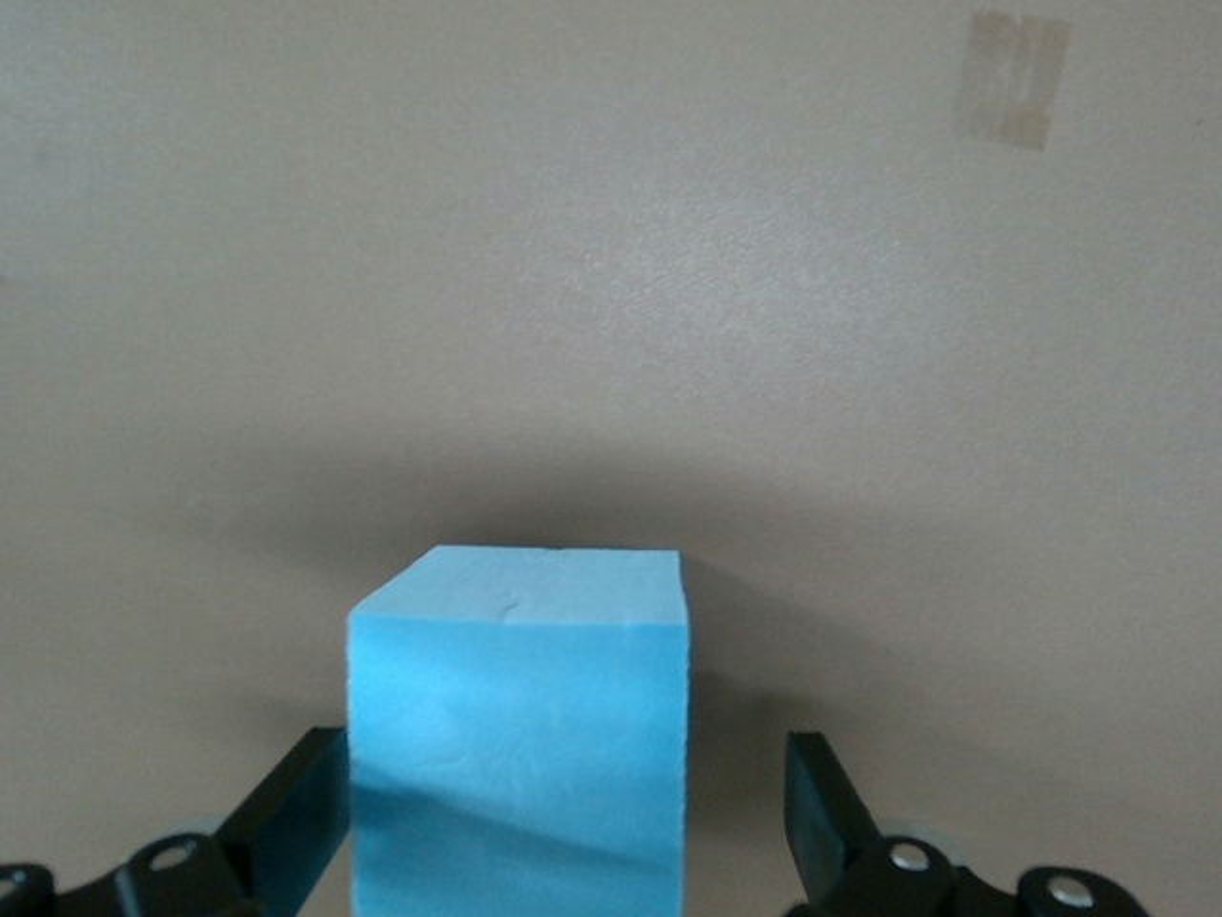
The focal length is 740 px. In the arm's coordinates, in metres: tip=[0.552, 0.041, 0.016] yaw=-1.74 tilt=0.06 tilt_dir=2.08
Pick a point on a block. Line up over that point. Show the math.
Block: at (516, 746)
Where the gripper would land: (570, 746)
Gap right in the image ≈ -0.005 m
Gap up in the image ≈ 0.019 m
Image right, in the arm's axes = (cos(yaw), sin(yaw)) = (cos(-1.74), sin(-1.74)) = (-0.168, -0.986)
Image up, in the arm's axes = (-sin(yaw), cos(yaw)) = (0.986, -0.168)
Move = gap right * image right + gap up * image up = -0.005 * (-0.168, -0.986) + 0.019 * (0.986, -0.168) = (0.020, 0.002) m
Target = tip + move = (0.552, 0.041) + (0.020, 0.002) = (0.572, 0.043) m
Distance to move = sqrt(0.020^2 + 0.002^2) = 0.02010 m
Lined up before moving (within 0.02 m)? 0.02010 >= 0.02, so no
